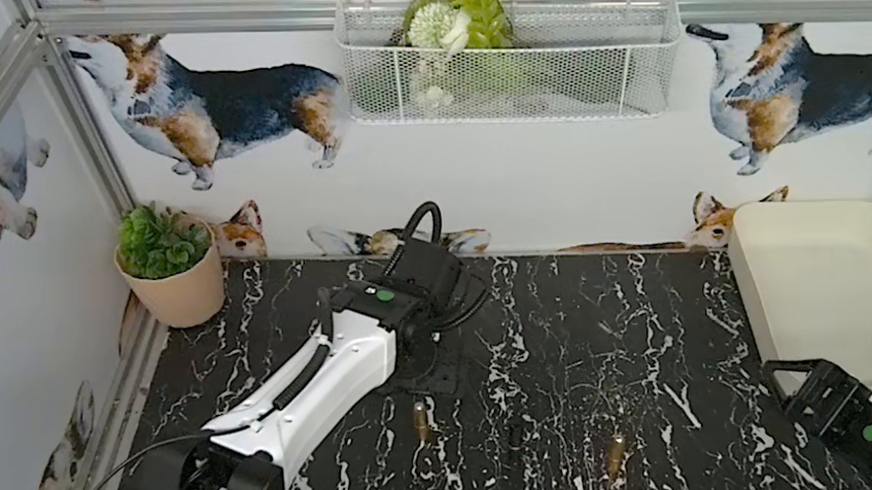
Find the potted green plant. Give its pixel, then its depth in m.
(169, 256), 1.050 m
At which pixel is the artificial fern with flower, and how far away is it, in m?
(468, 11), 0.831 m
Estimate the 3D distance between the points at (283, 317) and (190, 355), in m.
0.143
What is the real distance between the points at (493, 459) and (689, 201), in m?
0.524
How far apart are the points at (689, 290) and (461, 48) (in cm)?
55.6
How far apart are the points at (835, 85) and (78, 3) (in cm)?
98.3
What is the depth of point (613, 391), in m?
1.077
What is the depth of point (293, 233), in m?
1.248
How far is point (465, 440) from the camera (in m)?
1.024
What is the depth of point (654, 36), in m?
0.973
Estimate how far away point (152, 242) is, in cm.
105.0
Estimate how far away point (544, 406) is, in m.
1.061
